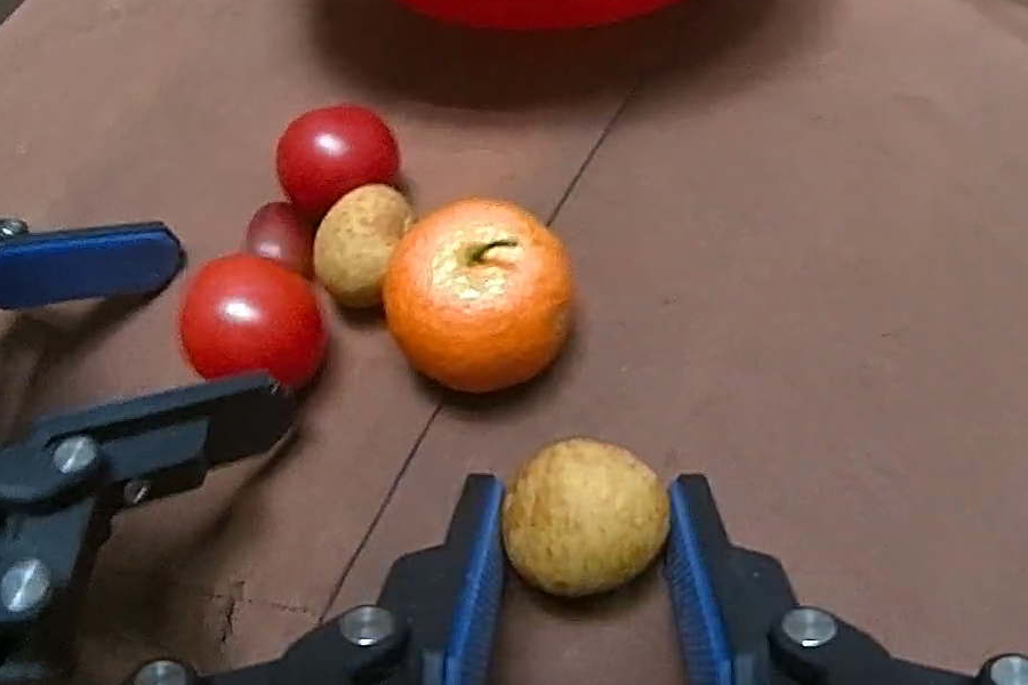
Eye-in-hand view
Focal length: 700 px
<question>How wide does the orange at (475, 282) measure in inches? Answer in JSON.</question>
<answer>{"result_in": 1.4}</answer>
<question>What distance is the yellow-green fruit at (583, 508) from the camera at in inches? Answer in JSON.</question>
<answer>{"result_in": 4.2}</answer>
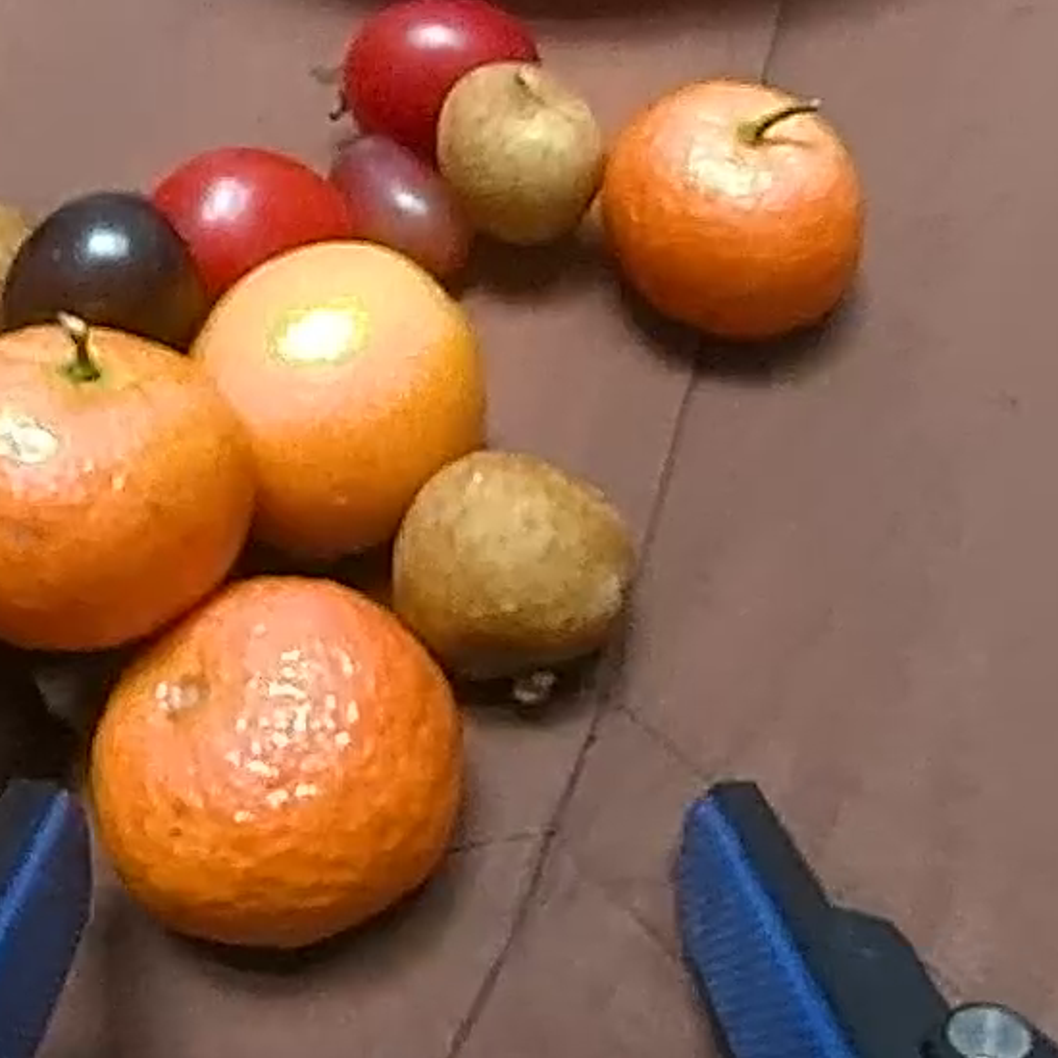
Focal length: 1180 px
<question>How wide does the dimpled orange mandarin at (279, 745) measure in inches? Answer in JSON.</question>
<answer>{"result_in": 1.5}</answer>
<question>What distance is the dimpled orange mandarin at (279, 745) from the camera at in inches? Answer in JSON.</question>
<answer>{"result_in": 4.4}</answer>
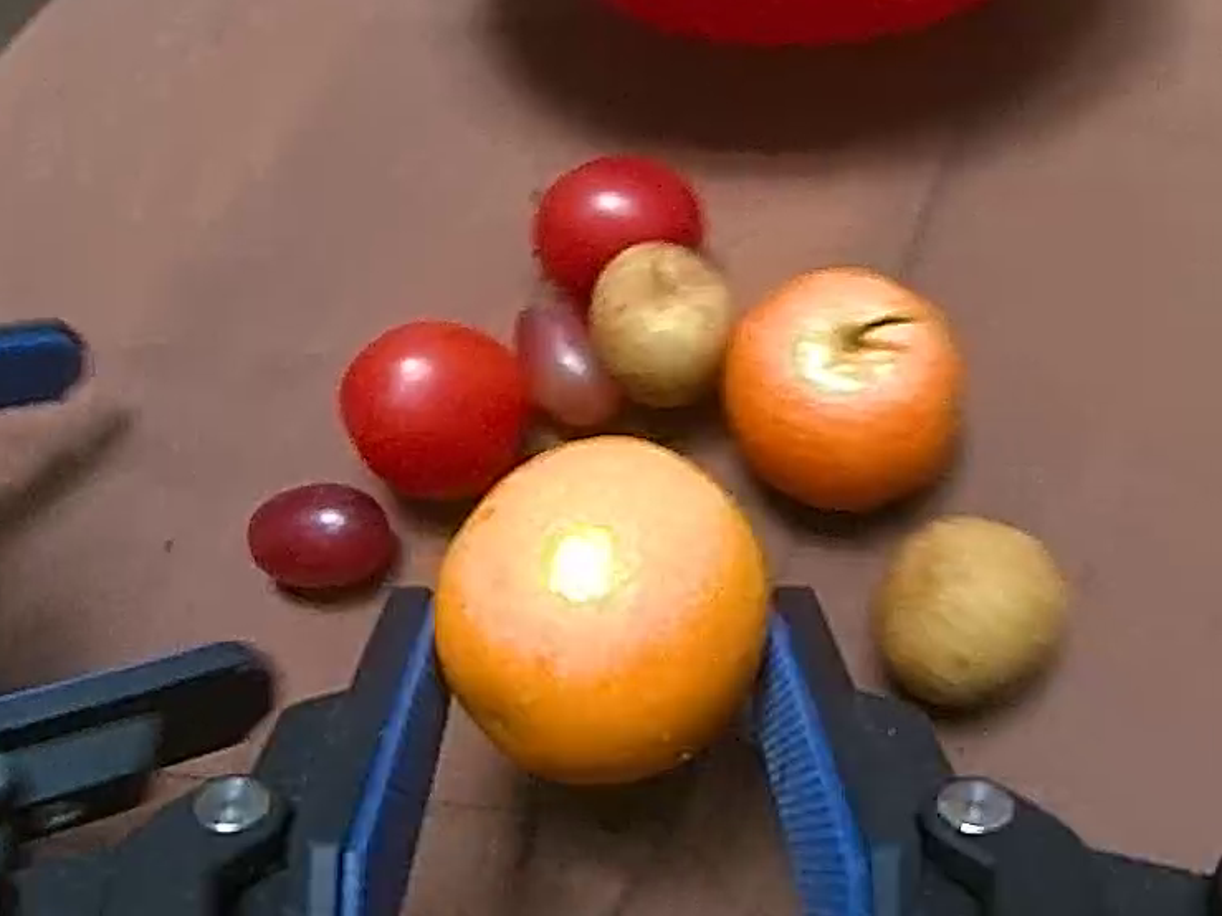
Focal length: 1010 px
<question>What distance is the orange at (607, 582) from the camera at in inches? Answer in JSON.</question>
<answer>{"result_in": 4.1}</answer>
